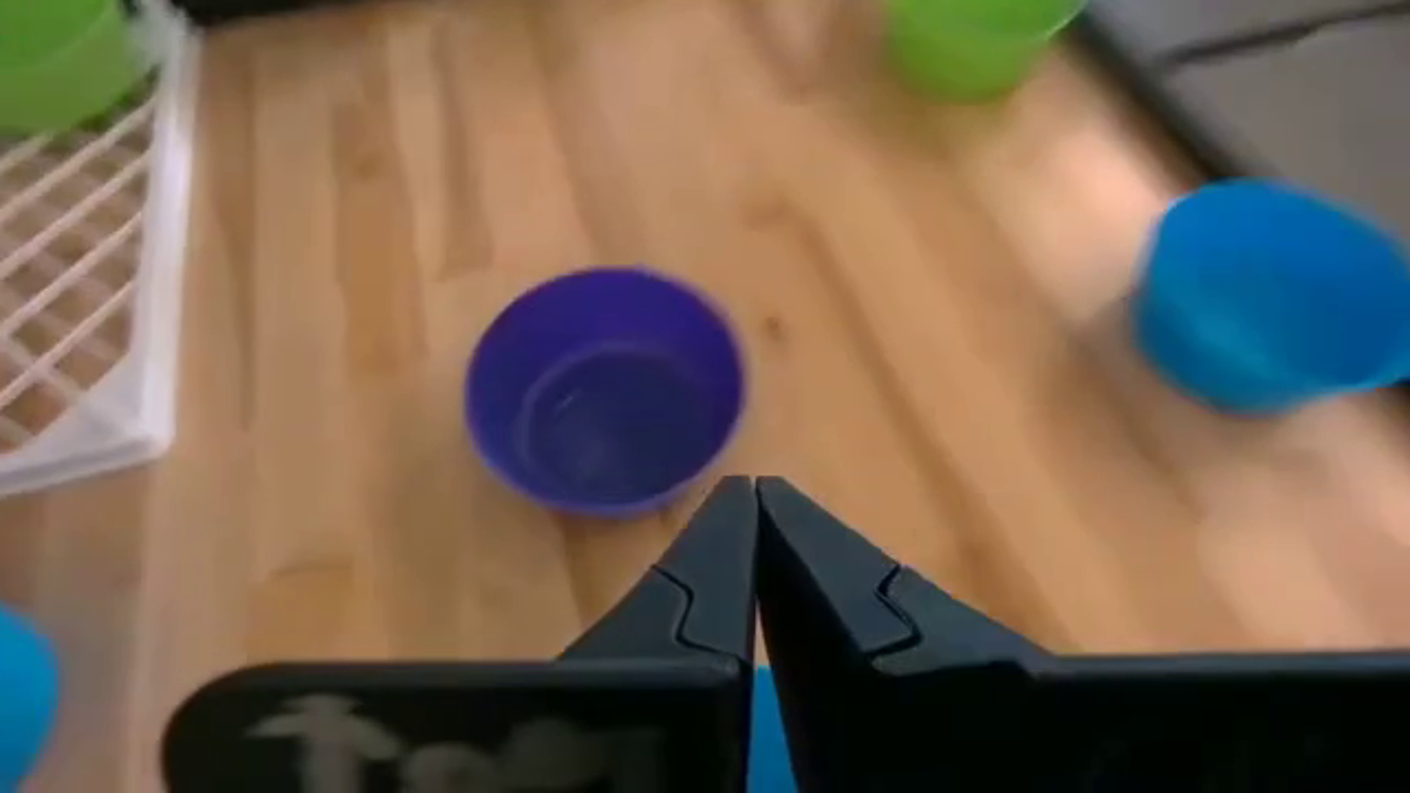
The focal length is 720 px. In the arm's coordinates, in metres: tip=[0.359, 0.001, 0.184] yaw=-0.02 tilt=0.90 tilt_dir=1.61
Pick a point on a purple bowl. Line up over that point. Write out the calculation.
Purple bowl: pixel (604, 382)
Spot straight below the gripper: (764, 699)
Offset right in the image ≈ -0.072 m
Offset up in the image ≈ 0.143 m
Image right, in the arm's axes = (cos(yaw), sin(yaw)) = (cos(-0.02), sin(-0.02)) = (1.000, -0.020)
Image up, in the arm's axes = (-sin(yaw), cos(yaw)) = (0.020, 1.000)
Move = offset right × image right + offset up × image up = -0.072 × (1.000, -0.020) + 0.143 × (0.020, 1.000) = (-0.069, 0.144) m
New position = tip + move = (0.359, 0.001) + (-0.069, 0.144) = (0.290, 0.145) m
Distance to move = √((-0.069)² + 0.144²) = 0.160 m
Already lined up (within 0.02 m)? 0.160 ≥ 0.02, so no
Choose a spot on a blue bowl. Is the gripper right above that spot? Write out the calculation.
Blue bowl: pixel (1270, 307)
Spot straight below the gripper: (764, 699)
Offset right in the image ≈ 0.267 m
Offset up in the image ≈ 0.188 m
Image right, in the arm's axes = (cos(yaw), sin(yaw)) = (cos(-0.02), sin(-0.02)) = (1.000, -0.020)
Image up, in the arm's axes = (-sin(yaw), cos(yaw)) = (0.020, 1.000)
Move = offset right × image right + offset up × image up = 0.267 × (1.000, -0.020) + 0.188 × (0.020, 1.000) = (0.271, 0.183) m
New position = tip + move = (0.359, 0.001) + (0.271, 0.183) = (0.630, 0.184) m
Distance to move = √(0.271² + 0.183²) = 0.327 m
Lined up (within 0.02 m)? 0.327 ≥ 0.02, so no
